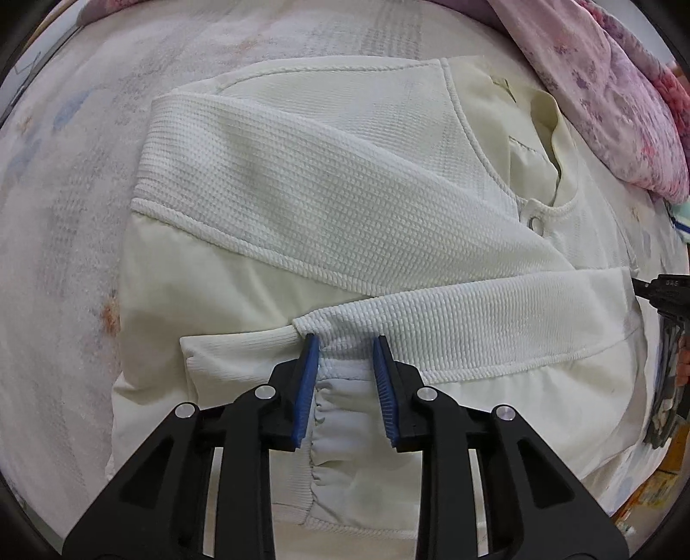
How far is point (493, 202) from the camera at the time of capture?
0.154 m

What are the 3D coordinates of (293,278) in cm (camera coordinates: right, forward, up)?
(-2.7, 13.4, 0.0)

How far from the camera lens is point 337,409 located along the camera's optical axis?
0.128 metres

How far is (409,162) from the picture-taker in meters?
0.141

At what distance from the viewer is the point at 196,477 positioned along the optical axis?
50 mm

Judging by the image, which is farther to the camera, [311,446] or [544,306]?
[544,306]

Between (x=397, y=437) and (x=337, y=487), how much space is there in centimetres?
9.2

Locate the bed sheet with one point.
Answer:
[69, 181]

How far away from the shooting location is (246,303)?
0.128 metres

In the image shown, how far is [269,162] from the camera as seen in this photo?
12.5 centimetres

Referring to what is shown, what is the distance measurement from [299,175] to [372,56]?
0.143 m

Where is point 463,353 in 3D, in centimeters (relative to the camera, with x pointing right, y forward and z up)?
(6.6, 13.5, -4.2)

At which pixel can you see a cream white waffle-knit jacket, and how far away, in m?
(328,190), 0.131 m

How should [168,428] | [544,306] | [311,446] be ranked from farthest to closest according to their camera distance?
1. [544,306]
2. [311,446]
3. [168,428]

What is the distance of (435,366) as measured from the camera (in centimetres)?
13.3

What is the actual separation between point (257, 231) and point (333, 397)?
0.094 metres

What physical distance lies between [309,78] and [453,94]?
113 millimetres

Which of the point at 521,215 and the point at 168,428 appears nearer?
the point at 168,428

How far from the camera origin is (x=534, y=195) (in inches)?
6.30
